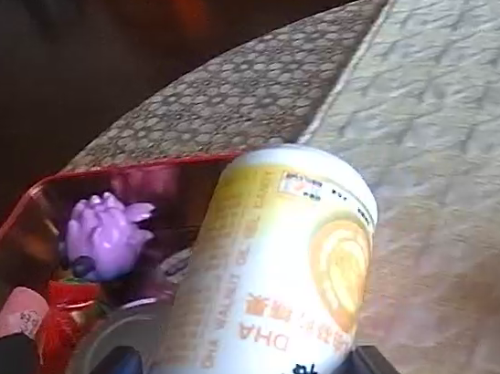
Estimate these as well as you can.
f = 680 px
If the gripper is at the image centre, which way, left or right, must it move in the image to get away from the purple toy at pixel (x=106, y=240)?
Right.
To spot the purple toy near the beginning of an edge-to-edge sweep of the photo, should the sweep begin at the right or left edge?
Left.
